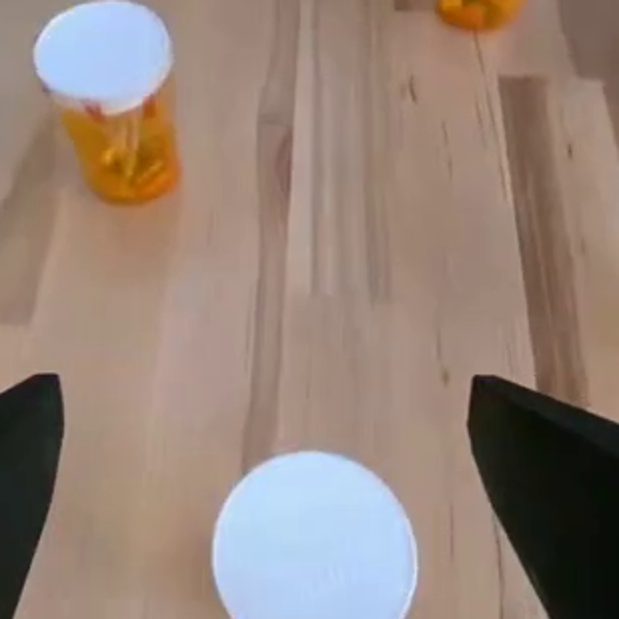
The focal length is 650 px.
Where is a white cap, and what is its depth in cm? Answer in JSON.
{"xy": [315, 543], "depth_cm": 14.3}
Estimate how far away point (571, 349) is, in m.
0.227
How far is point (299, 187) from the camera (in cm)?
26.5
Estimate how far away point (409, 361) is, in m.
0.229
